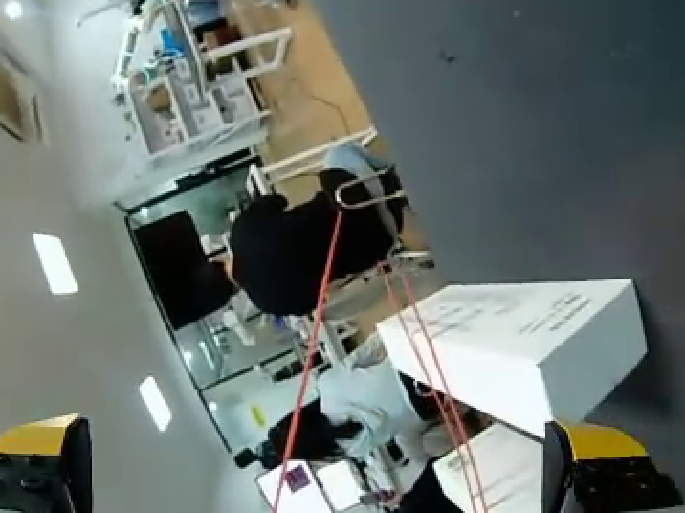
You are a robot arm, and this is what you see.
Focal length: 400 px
Locate a white block with one point. Don't guess: give "None" if it isn't shown.
(x=538, y=343)
Pixel (x=213, y=94) and pixel (x=416, y=362): which is further from the camera?
Of pixel (x=213, y=94) and pixel (x=416, y=362), the more distant from the viewpoint is pixel (x=213, y=94).
